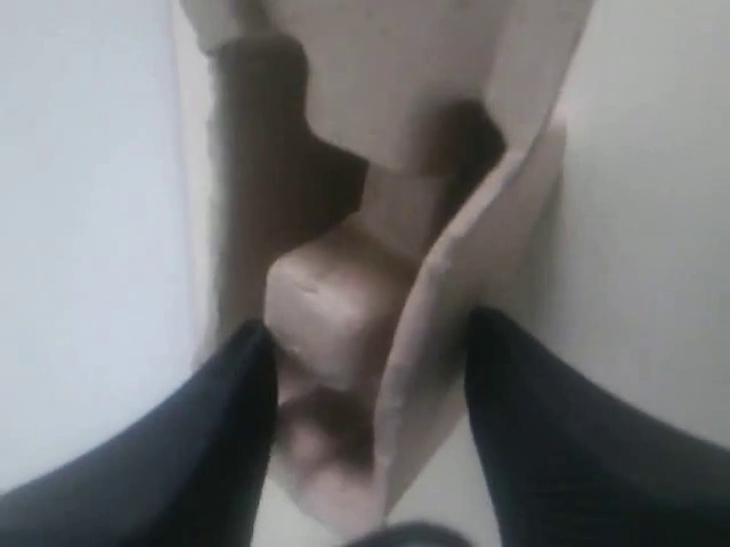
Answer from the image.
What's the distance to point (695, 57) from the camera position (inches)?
Approx. 3.8 inches.
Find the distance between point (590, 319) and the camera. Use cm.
Approx. 11.7 centimeters.
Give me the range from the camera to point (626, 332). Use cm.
Approx. 11.2 centimeters.
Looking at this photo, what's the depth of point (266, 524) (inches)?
Approx. 9.1 inches.
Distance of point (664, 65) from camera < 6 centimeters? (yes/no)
No.
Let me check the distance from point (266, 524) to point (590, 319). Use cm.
Approx. 17.4 centimeters.
